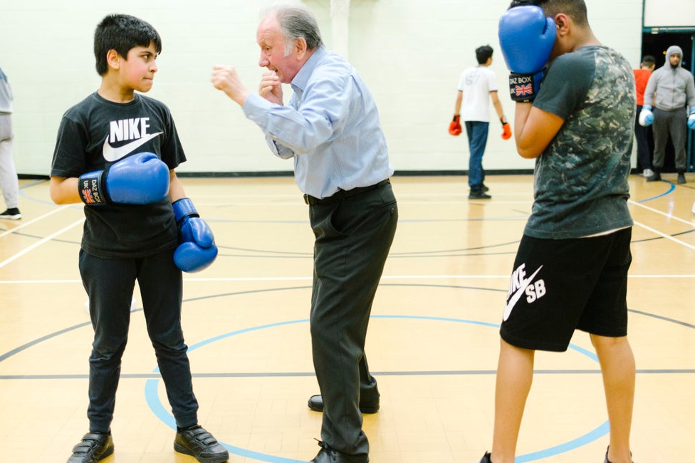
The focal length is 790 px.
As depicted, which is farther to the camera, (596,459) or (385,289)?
(385,289)

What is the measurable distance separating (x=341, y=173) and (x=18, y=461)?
58.3 inches

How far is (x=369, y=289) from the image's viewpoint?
8.55 feet

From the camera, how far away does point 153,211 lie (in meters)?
2.67

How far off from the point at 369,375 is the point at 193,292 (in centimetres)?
218

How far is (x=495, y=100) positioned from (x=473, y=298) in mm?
4695

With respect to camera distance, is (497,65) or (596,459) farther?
(497,65)

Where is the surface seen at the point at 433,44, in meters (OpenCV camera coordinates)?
(1.28, -2.78, 11.76)

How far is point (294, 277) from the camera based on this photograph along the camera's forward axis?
5.43 m

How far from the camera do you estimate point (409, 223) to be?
25.3 feet

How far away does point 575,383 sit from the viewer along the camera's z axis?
11.2 ft

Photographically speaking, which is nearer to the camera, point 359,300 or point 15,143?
point 359,300

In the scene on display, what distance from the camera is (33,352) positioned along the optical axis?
3.82 metres

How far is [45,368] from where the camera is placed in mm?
3611

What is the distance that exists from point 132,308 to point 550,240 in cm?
298

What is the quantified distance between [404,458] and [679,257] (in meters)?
4.00

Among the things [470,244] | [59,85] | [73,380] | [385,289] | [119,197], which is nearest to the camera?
[119,197]

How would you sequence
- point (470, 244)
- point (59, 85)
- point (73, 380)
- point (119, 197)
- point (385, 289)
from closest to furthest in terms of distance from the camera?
point (119, 197) < point (73, 380) < point (385, 289) < point (470, 244) < point (59, 85)

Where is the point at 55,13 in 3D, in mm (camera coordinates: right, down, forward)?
(-4254, -3165, 11354)

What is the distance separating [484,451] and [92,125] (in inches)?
68.8

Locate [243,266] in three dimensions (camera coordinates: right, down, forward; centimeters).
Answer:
(-76, 26, 580)

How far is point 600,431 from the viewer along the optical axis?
2949 millimetres

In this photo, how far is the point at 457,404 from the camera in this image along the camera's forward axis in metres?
3.21
